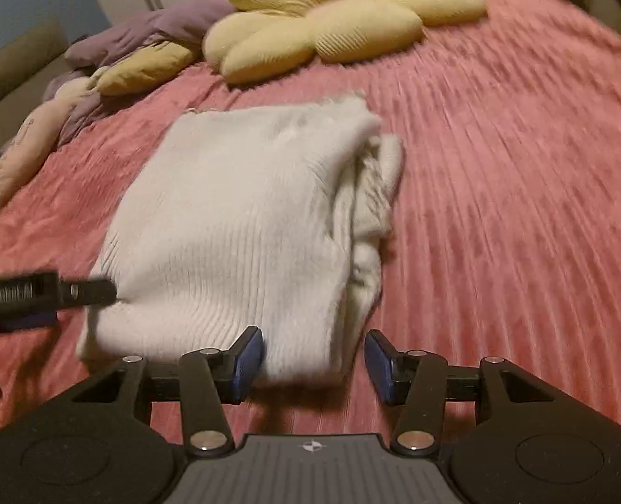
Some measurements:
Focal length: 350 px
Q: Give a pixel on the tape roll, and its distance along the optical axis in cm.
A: I don't see a tape roll.
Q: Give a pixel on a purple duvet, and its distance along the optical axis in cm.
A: (143, 35), 84.1 cm
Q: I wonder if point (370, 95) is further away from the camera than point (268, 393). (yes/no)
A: Yes
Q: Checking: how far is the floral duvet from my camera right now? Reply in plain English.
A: There isn't a floral duvet in this view.
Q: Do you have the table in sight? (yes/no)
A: No
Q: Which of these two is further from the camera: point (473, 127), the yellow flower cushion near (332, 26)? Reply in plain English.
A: Checking point (473, 127) against the yellow flower cushion near (332, 26), the farther from the camera turns out to be the yellow flower cushion near (332, 26).
